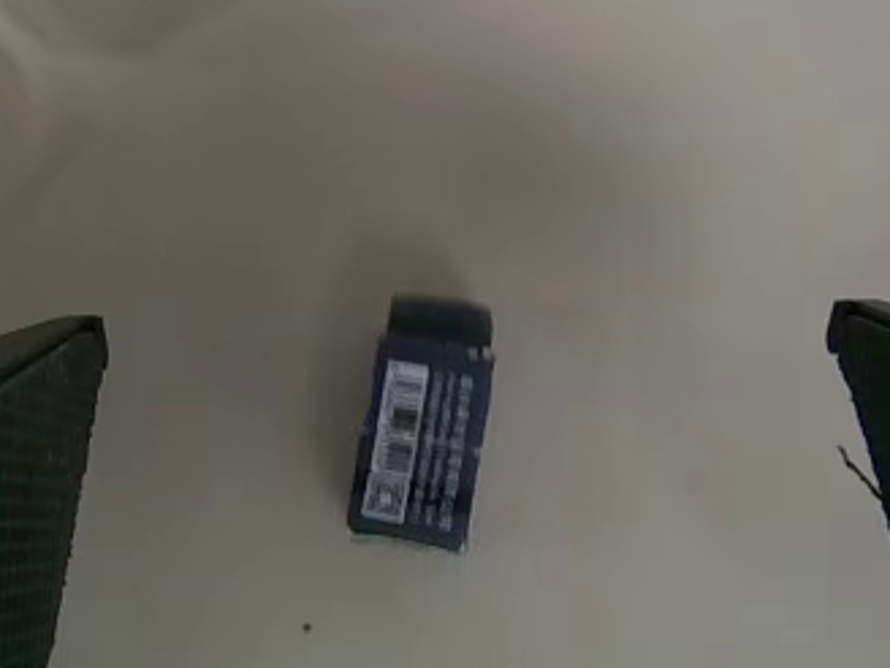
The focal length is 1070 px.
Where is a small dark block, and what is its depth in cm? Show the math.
Pixel: (427, 419)
Edges: (405, 539), (445, 300)
Apparent span = sqrt((445 - 405)^2 + (539 - 300)^2) = 242 px
Actual span ≈ 3.3 cm
Depth = focal length * actual span / apparent span = 1070 * 3.3 / 242 = 14.6 cm
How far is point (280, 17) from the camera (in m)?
0.164
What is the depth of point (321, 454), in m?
0.145
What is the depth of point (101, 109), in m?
0.161
